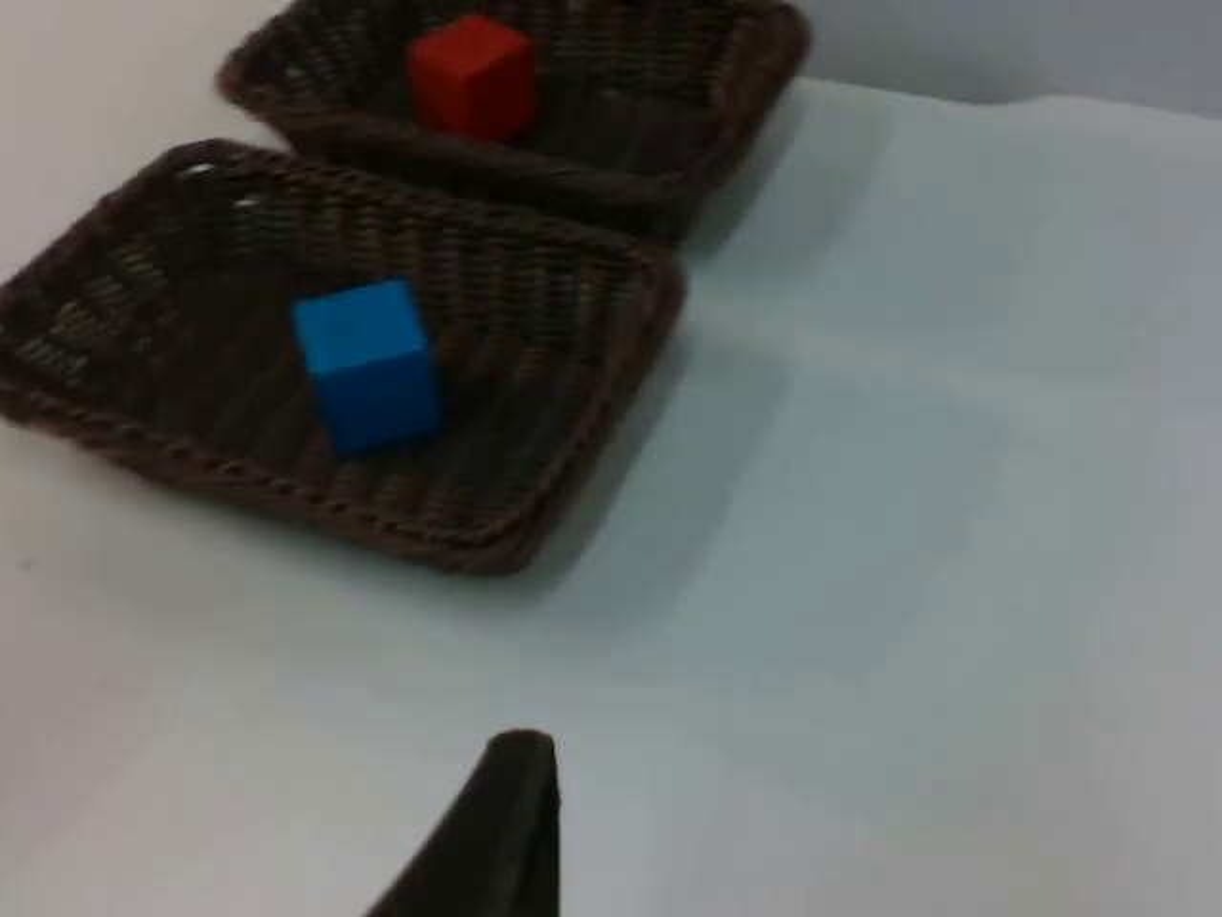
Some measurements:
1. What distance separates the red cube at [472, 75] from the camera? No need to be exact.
Roughly 62 centimeters
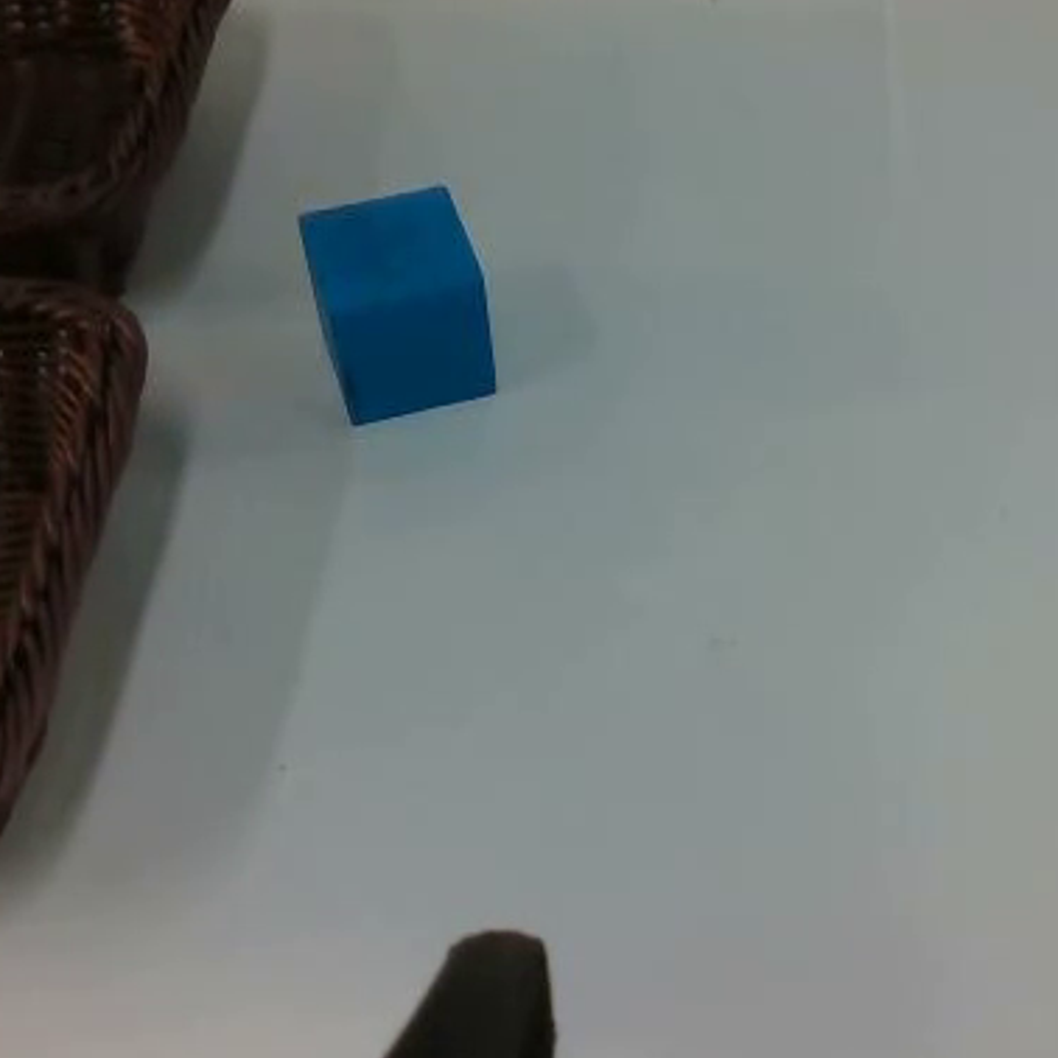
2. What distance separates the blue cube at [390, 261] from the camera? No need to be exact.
Roughly 52 centimeters
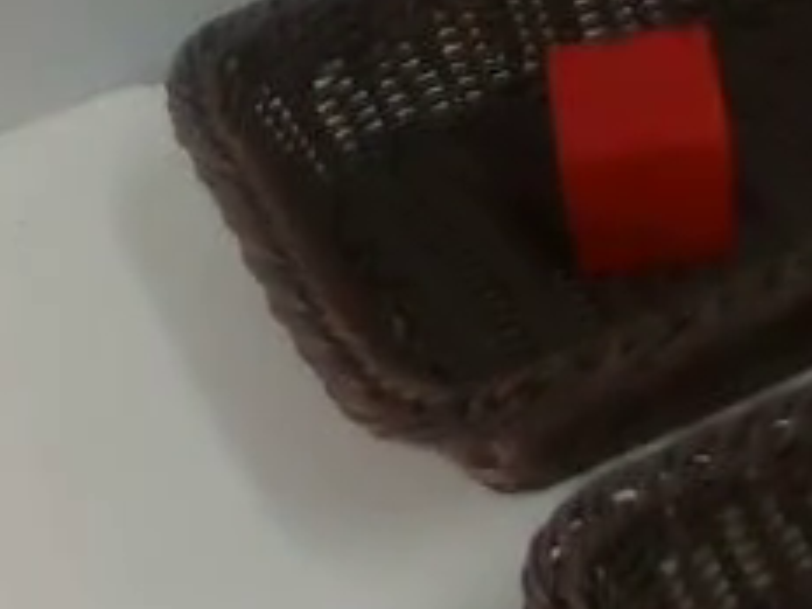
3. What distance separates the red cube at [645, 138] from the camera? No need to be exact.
Roughly 61 centimeters
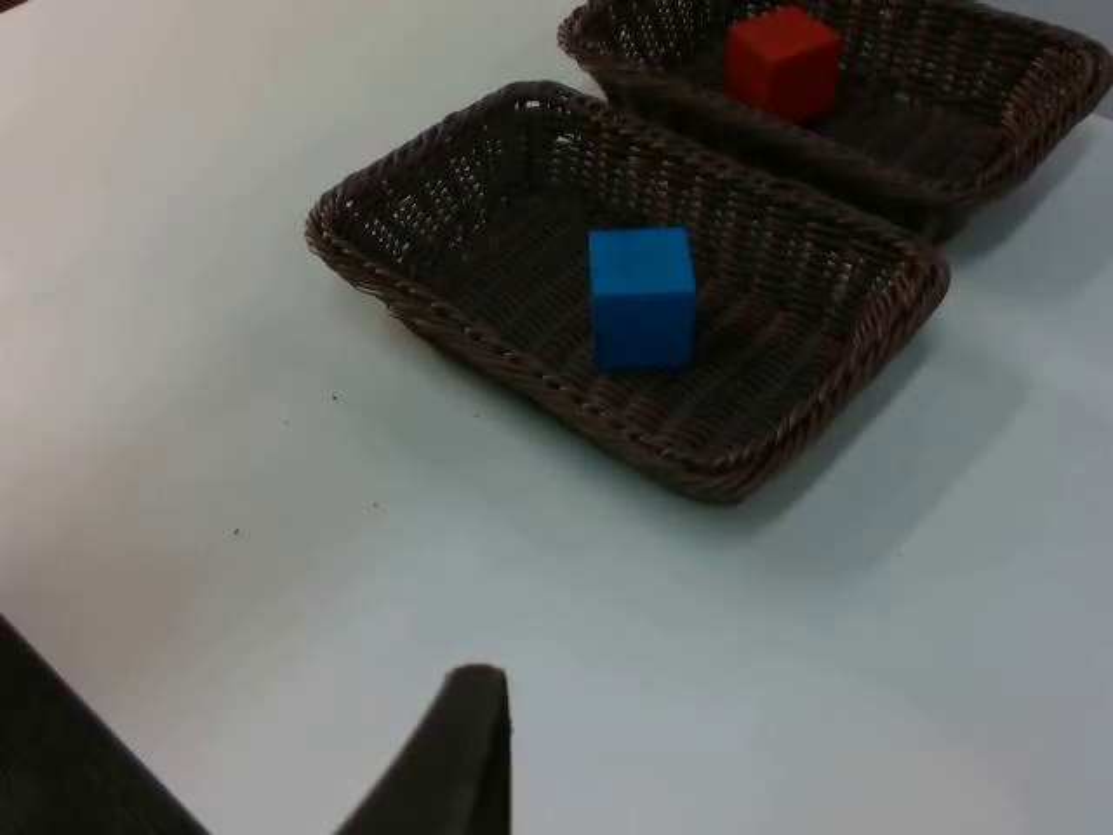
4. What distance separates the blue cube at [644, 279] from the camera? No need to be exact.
Roughly 50 centimeters
